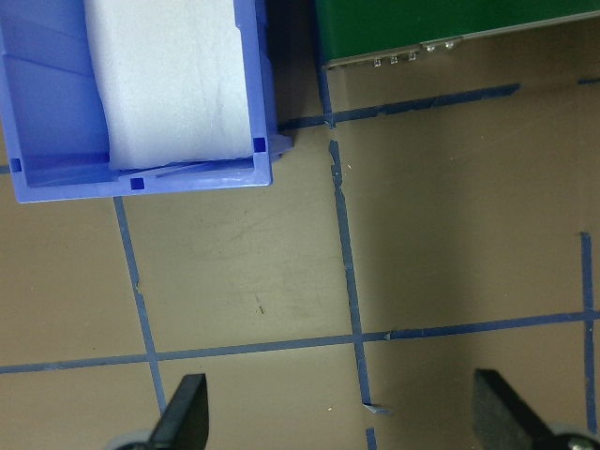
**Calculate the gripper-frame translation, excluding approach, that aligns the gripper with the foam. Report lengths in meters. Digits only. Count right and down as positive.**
(-0.139, -0.182)

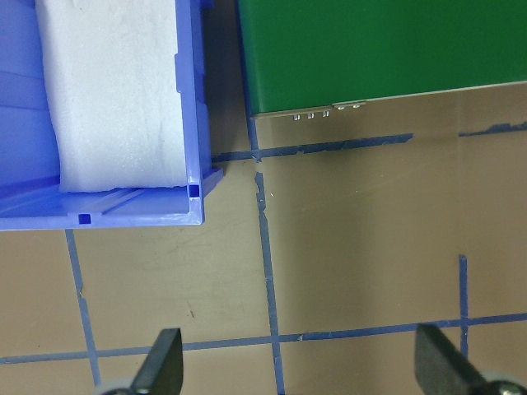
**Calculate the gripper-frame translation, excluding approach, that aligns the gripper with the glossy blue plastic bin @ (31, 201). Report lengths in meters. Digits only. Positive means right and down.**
(-0.242, -0.031)

